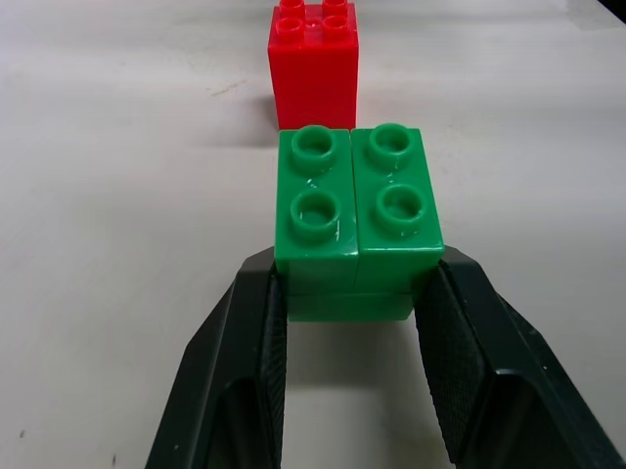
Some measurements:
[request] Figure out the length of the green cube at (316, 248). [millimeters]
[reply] About 37 mm
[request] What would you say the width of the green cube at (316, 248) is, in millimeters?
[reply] About 16 mm
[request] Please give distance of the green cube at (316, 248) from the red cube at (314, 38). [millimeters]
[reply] About 86 mm
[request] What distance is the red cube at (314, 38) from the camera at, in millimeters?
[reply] About 129 mm
